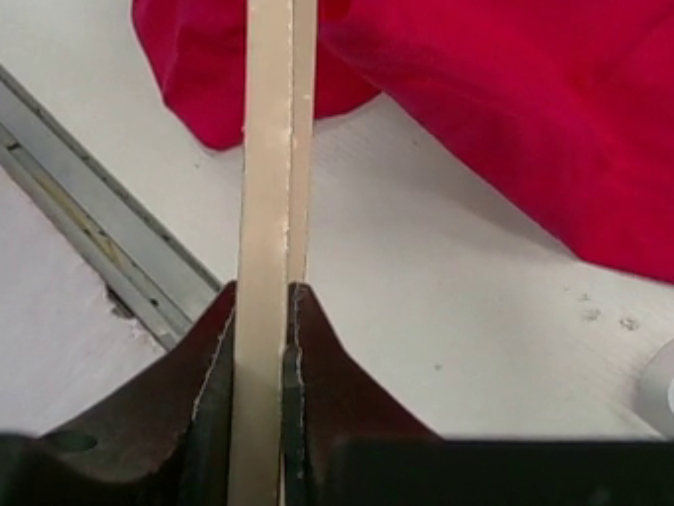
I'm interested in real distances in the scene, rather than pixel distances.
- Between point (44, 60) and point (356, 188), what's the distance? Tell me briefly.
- approx 238 millimetres
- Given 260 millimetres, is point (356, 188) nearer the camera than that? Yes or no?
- no
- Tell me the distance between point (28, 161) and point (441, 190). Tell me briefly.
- About 269 millimetres.
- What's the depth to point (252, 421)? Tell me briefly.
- That's 83 millimetres.
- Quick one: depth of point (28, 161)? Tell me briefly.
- Point (28, 161) sits about 479 millimetres away.
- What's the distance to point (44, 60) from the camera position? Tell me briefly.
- Roughly 483 millimetres.
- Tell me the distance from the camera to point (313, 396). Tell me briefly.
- Its depth is about 88 millimetres.
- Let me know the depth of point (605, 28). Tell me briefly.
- Roughly 327 millimetres from the viewpoint.
